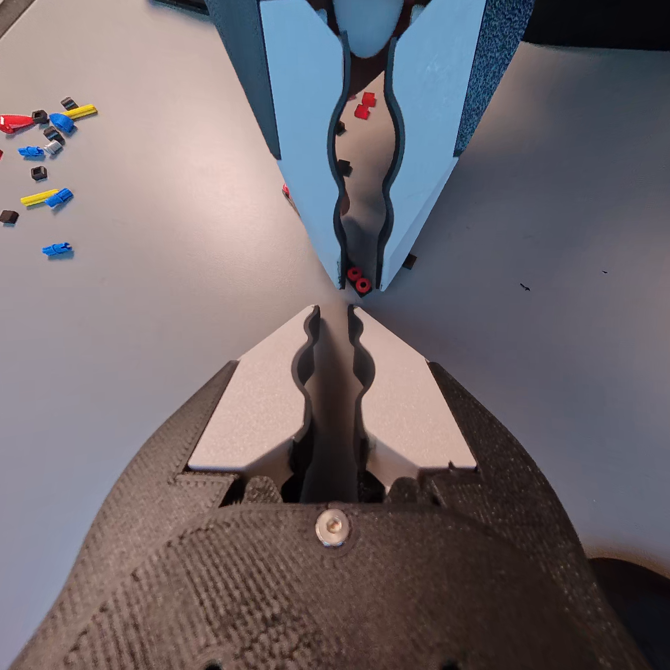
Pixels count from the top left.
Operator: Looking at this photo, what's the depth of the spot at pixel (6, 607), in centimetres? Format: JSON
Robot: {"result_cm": 12.3}
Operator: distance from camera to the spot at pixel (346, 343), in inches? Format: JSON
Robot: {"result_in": 6.0}
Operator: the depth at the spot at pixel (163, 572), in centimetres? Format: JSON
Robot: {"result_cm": 4.5}
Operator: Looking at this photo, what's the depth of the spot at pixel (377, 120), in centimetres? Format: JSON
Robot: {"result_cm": 19.6}
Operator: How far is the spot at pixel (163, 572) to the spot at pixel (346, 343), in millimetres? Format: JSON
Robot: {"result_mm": 117}
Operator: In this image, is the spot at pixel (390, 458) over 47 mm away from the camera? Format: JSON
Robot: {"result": true}
